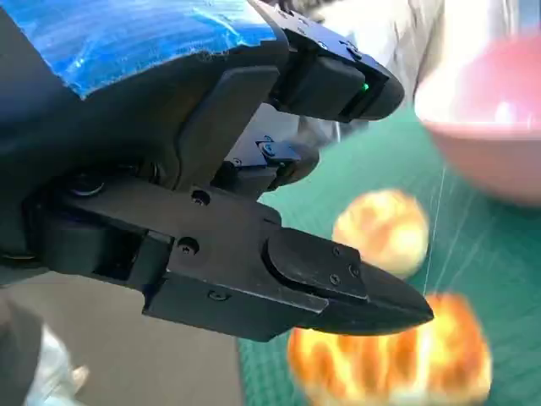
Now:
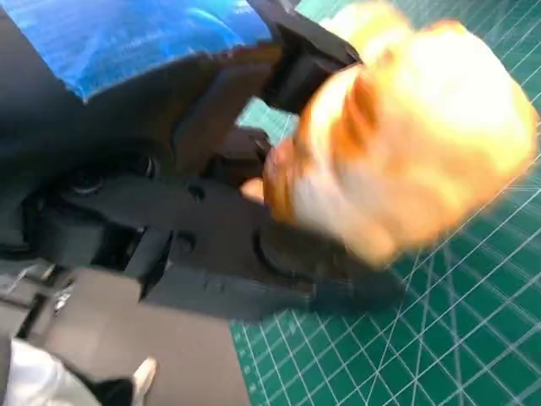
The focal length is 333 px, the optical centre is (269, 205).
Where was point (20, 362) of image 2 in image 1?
[47, 343]
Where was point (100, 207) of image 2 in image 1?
on the gripper
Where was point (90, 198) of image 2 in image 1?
on the gripper
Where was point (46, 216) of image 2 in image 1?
on the gripper
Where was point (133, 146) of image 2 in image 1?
on the gripper
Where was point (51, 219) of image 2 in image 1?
on the gripper
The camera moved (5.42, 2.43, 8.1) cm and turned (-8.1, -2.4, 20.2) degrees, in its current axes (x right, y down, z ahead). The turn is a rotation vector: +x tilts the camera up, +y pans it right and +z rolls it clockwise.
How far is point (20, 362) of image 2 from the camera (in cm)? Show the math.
Same point in image 1: (47, 343)
Lens distortion: small
With the camera's turn undone = (47, 343) rotated by (8.1, 2.4, -20.2) degrees = (127, 348)
Disparity in x = 127 - 20 = 107 px
Pixels from centre = 127 - 269 = -142 px
Depth = (focal length · move right - pixels from centre · move ahead) / disparity = (333 · 5.42 - (-142) · 8.1) / 107 = (1804.86 - (-1150.2)) / 107 = 2955.06 / 107 = 27.6 cm
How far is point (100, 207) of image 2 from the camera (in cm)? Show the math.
Same point in image 1: it moves with the camera, so can't triangulate
Depth ≈ 6.0 cm
